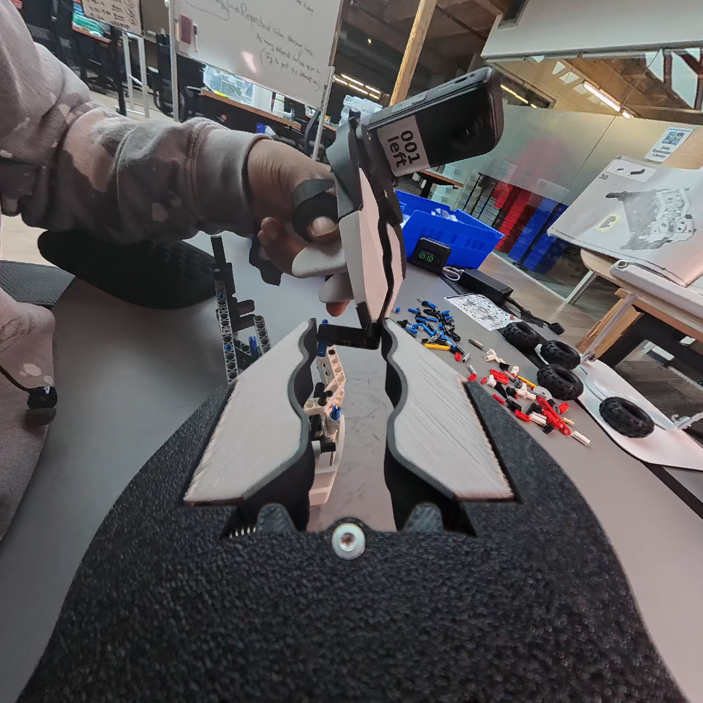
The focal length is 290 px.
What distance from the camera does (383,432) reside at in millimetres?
261

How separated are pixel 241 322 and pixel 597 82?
5578 mm

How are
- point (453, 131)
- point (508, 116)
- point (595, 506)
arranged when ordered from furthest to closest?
point (508, 116) → point (595, 506) → point (453, 131)

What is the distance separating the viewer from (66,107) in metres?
0.239

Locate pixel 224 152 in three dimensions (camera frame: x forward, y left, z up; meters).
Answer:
(0.233, 0.100, 0.157)

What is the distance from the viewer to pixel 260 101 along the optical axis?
2332 mm

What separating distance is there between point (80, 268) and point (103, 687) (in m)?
0.370

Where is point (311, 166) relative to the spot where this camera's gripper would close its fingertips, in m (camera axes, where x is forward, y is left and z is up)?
(0.064, 0.029, 0.121)

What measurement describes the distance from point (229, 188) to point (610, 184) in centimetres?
52.0

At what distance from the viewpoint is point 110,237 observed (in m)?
0.287

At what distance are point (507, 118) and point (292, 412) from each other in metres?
6.136

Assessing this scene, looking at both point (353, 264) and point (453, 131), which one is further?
point (453, 131)

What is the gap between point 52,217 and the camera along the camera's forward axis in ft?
0.871

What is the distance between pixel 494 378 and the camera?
0.385m

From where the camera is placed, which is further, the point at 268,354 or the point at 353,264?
the point at 353,264

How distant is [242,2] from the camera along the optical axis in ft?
5.517

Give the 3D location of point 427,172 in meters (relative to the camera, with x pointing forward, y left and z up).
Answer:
(3.071, -0.791, 1.862)

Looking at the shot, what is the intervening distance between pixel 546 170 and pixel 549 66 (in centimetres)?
144.1

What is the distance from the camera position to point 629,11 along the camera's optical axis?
3153mm

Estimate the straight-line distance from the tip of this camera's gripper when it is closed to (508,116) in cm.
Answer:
608.4

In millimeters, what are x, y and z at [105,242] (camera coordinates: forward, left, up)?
(308, 257, 114)

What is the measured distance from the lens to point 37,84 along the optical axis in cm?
21.9

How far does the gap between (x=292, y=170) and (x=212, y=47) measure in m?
2.406

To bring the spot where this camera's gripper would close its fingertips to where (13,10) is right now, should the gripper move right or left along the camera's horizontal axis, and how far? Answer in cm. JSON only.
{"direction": "left", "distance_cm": 23.7}

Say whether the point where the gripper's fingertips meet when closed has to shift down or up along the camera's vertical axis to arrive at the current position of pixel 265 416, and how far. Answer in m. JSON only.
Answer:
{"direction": "down", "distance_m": 0.032}

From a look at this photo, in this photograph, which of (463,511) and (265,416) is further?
(265,416)

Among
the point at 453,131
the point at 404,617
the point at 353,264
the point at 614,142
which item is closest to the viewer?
the point at 404,617
